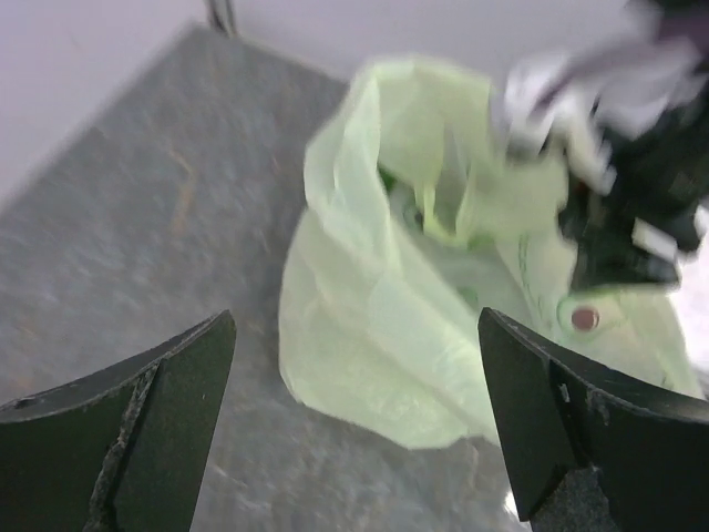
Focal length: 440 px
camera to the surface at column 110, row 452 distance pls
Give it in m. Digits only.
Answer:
0.08
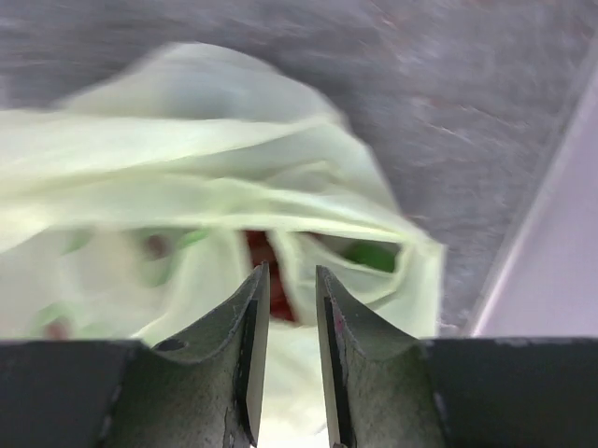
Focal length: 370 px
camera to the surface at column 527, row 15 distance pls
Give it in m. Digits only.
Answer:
0.29
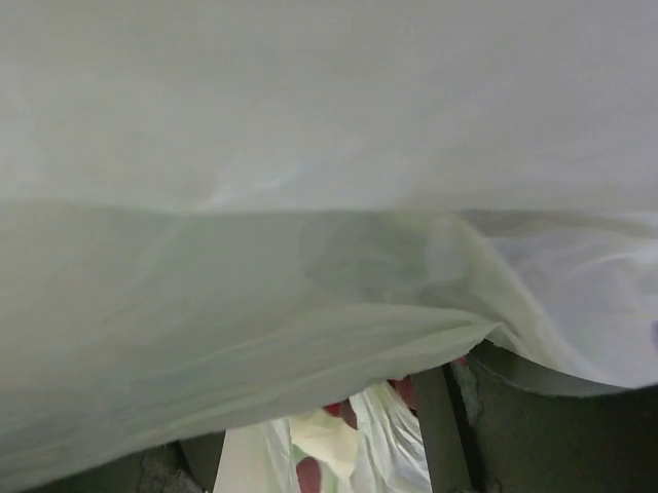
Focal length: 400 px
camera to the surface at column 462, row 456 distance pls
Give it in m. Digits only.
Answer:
0.09
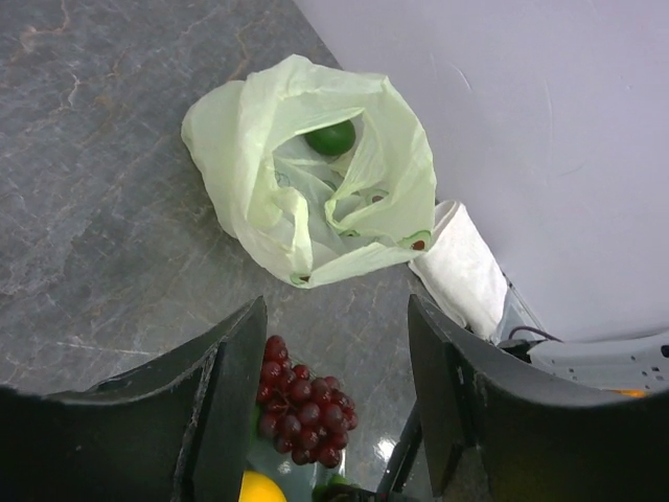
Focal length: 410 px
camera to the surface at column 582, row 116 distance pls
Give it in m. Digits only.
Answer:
0.70
